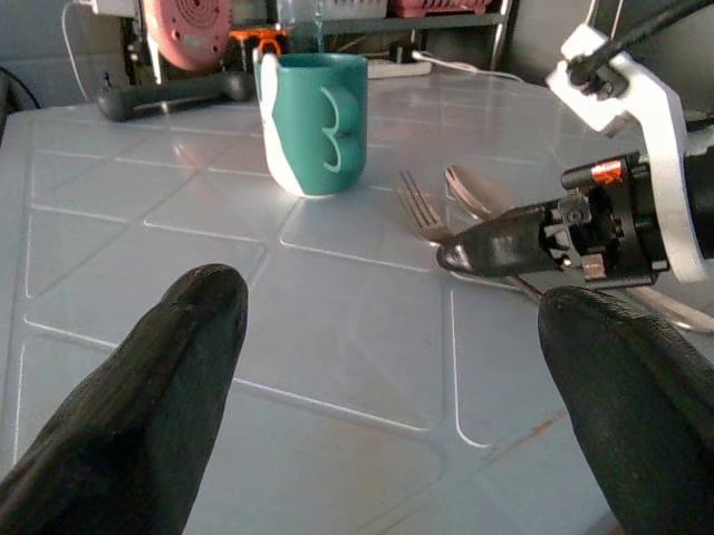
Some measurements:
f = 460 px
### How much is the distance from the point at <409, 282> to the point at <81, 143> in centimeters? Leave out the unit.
42.3

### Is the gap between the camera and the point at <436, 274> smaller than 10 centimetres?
no

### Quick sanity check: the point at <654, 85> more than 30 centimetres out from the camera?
no

